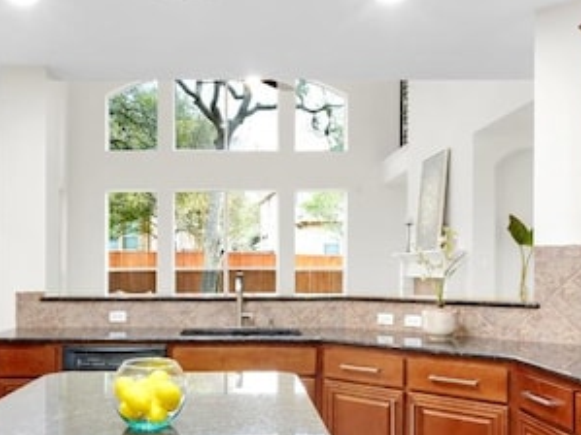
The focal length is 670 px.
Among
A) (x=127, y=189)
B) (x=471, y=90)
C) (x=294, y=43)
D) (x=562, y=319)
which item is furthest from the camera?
(x=127, y=189)

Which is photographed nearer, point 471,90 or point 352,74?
point 352,74

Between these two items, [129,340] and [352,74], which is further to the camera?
[352,74]

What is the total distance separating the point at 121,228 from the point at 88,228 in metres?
0.48

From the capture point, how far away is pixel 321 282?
1003 cm

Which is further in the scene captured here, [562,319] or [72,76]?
[72,76]

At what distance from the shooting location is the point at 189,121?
33.8 ft

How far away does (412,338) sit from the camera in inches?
145

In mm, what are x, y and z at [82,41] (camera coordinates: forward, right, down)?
(4113, -1261, -1051)

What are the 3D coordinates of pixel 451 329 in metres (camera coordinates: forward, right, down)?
(3.71, 0.89, 0.63)

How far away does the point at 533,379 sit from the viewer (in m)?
2.81

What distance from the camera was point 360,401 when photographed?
3.54m

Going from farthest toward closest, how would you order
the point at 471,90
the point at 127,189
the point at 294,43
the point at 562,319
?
the point at 127,189, the point at 471,90, the point at 294,43, the point at 562,319

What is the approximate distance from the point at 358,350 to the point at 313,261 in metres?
6.48

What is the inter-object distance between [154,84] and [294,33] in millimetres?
6471

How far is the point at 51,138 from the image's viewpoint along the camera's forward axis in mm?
4638

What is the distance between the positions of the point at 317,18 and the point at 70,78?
1967mm

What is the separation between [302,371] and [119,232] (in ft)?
22.3

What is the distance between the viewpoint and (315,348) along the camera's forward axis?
3741 mm

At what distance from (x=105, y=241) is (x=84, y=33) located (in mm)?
6225

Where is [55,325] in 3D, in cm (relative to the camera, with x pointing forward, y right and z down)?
(427, -154, 71)

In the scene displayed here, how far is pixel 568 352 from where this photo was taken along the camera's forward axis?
306 cm

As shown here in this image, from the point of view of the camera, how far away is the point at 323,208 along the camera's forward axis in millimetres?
10160
